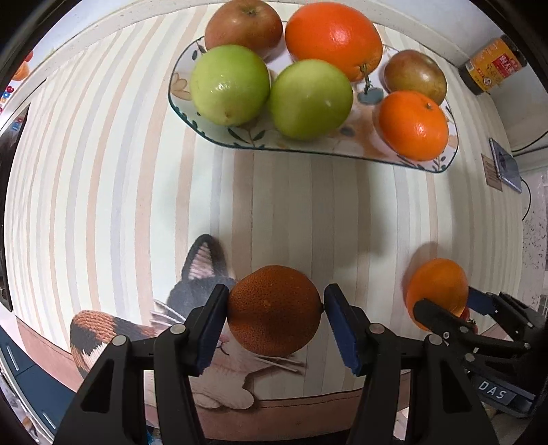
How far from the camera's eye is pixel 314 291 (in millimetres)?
108

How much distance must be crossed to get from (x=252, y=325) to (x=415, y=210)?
0.17 meters

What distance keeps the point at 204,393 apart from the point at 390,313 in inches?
7.15

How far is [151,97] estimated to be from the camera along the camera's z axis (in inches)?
5.56

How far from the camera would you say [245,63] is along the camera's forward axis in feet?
0.30

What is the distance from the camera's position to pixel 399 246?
6.17 inches

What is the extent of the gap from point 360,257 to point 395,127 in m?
0.10

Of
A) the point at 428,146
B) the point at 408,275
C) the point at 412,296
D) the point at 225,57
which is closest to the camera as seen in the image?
the point at 225,57

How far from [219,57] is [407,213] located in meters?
0.19

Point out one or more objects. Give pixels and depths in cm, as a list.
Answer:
- plate (445, 164): 13.4 cm
- tabletop (120, 171): 13.9 cm

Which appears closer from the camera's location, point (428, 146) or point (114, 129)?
point (428, 146)

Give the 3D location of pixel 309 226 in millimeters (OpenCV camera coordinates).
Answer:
(25, -5, 150)

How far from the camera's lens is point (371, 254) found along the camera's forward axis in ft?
0.51

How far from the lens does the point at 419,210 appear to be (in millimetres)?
159

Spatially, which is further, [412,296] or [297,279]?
[412,296]

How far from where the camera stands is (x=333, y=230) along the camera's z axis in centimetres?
15.2

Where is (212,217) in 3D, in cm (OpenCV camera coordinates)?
(-4.5, -1.1, 14.5)

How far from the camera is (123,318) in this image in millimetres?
136
